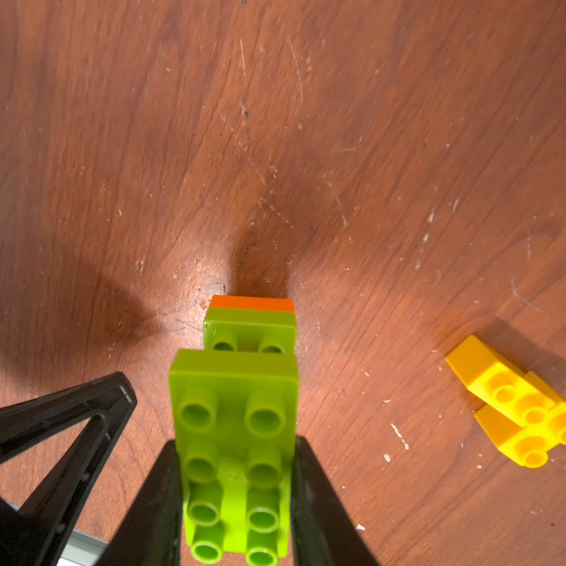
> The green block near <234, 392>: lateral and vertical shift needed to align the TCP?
Correction is 0.2 centimeters to the left and 3.0 centimeters up.
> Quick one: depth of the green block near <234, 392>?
7.7 centimeters.
